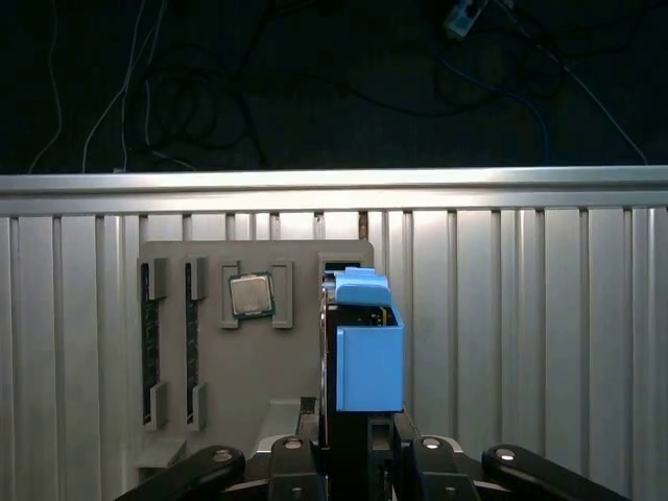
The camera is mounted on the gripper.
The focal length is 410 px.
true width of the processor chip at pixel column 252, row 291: 1.3 inches
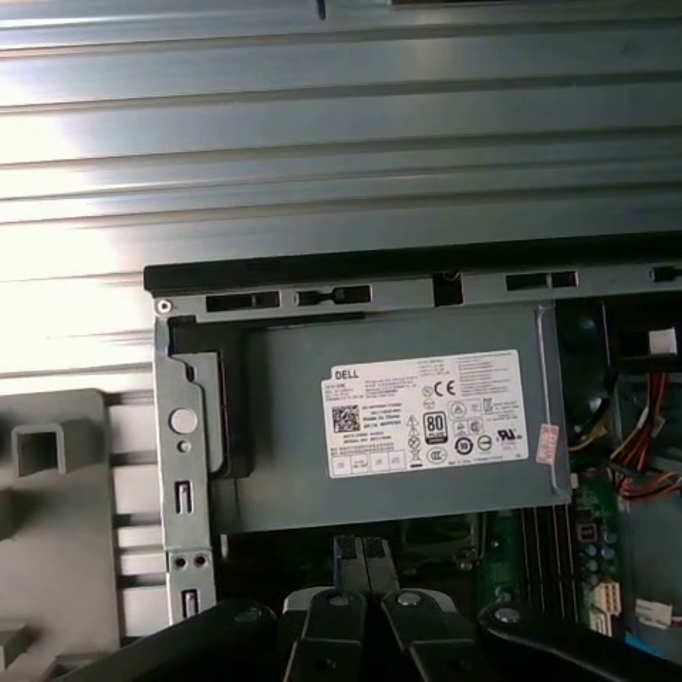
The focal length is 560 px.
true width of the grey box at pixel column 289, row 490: 3.1 inches
